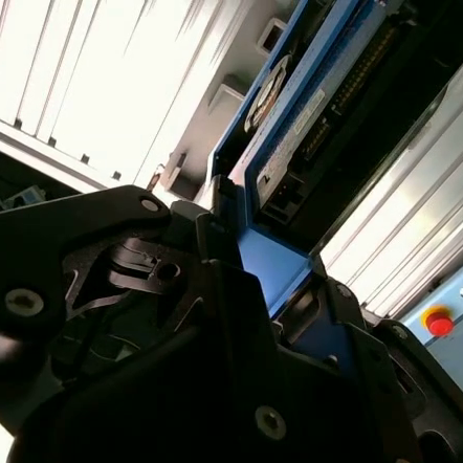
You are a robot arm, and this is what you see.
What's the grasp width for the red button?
Approximately 28 millimeters
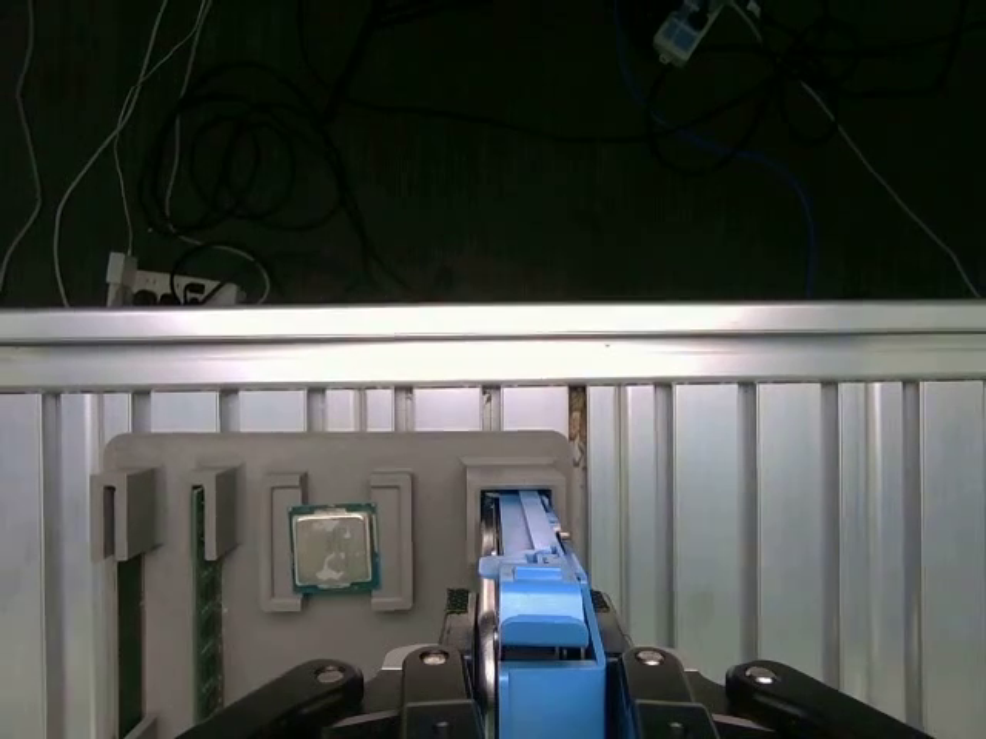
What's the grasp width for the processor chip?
Approximately 34 millimeters
